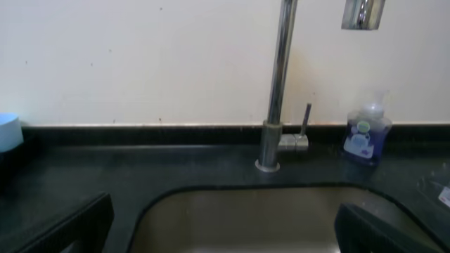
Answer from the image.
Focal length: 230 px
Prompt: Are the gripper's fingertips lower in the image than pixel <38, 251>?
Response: no

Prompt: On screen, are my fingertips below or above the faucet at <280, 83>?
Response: below

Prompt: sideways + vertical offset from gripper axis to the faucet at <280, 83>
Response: 8.9 cm to the right, 4.2 cm down

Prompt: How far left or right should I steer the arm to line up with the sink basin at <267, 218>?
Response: 7.4 cm to the right

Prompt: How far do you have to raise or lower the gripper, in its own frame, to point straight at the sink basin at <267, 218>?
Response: 26.1 cm down

